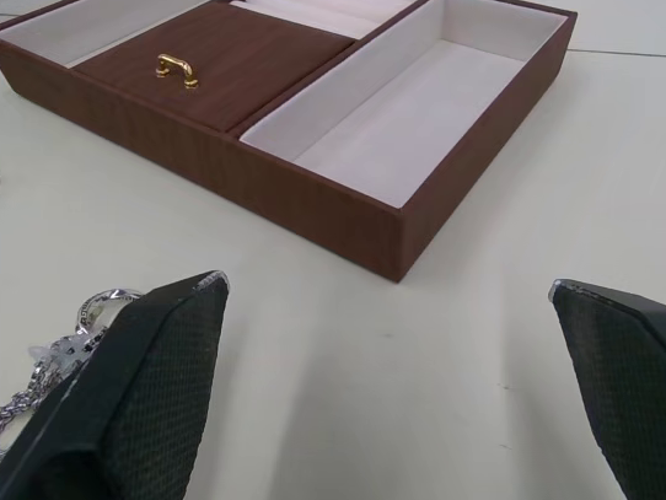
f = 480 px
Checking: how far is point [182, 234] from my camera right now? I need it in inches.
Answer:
Somewhere near 6.3 inches.
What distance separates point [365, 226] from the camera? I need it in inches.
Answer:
Somewhere near 5.3 inches.
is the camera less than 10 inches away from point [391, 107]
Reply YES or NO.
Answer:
YES
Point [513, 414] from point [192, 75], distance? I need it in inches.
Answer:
About 6.1 inches apart.
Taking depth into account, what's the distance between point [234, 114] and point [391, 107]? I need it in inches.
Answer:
approx 2.9 inches
